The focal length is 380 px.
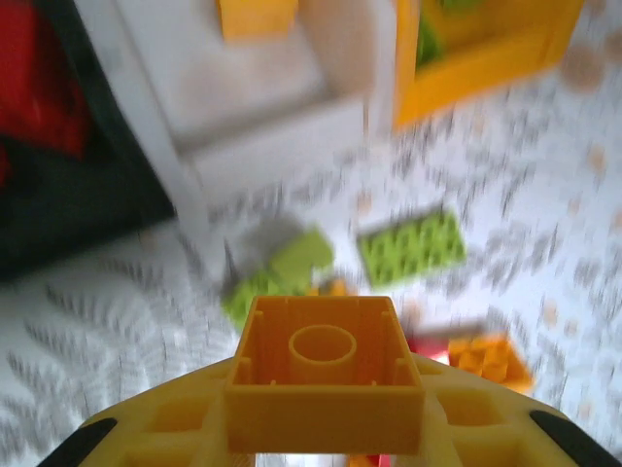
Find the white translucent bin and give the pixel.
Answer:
[262,126]

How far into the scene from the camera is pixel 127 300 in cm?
20.6

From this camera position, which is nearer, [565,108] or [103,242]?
[103,242]

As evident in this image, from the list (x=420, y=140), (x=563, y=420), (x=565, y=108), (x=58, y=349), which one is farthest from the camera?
(x=565, y=108)

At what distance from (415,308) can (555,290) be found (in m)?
0.10

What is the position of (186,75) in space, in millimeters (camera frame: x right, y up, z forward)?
(-75, 92, 219)

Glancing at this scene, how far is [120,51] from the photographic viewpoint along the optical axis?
139mm

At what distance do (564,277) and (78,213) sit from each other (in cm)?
30.4

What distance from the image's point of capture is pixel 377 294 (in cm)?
23.1

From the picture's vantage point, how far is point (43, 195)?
20.0 cm

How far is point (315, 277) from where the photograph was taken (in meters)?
0.23

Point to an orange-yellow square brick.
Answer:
(325, 389)

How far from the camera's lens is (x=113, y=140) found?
0.15m

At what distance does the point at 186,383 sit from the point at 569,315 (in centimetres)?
26.7

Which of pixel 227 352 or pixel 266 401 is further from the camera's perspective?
pixel 227 352

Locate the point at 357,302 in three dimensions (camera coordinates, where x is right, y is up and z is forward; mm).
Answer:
(11, -18, 98)

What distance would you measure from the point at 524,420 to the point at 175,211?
163mm

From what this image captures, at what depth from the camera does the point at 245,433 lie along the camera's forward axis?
0.231 feet

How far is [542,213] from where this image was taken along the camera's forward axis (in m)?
0.26
